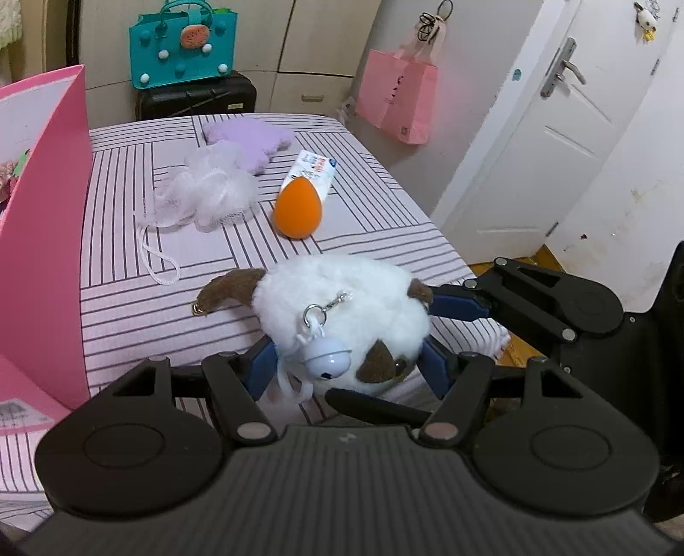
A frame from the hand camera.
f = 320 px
### Quick sanity check: point (308, 317) more than 70 millimeters out from the camera?
A. No B. Yes
B. Yes

### Camera-to-point (268, 258) range?
A. 50 millimeters B. 243 millimeters C. 143 millimeters D. 84 millimeters
B. 243 millimeters

### What's the z-distance of the orange sponge egg at pixel (298, 207) from the camera?
A. 1117 millimeters B. 244 millimeters C. 673 millimeters D. 405 millimeters
B. 244 millimeters

### hey which is further back, the purple plush at pixel (252, 139) or the pink paper bag at pixel (400, 100)
A. the pink paper bag B. the purple plush
A. the pink paper bag

### which one closer to camera, the white plush toy at pixel (343, 307) or the white door at pixel (551, 128)?
A. the white plush toy B. the white door
A. the white plush toy

